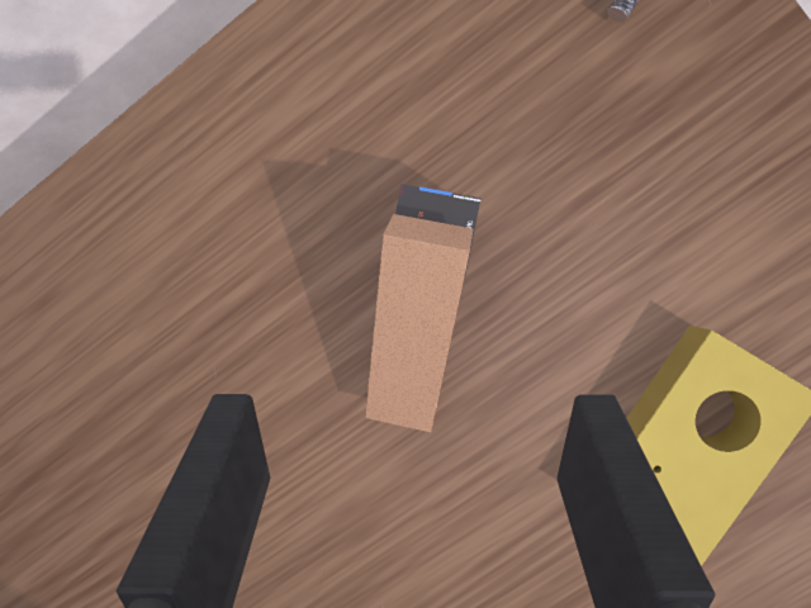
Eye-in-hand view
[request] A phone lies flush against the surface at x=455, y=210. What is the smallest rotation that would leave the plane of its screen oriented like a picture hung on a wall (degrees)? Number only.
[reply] 90
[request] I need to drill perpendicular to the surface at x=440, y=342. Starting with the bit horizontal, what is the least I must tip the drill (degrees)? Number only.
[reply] 59
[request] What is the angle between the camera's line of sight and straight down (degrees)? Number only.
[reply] 6
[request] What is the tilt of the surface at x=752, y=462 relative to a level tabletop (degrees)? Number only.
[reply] 0
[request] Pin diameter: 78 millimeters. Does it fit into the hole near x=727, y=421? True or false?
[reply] false
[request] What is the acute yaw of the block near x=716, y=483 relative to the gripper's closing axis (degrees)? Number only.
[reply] 58
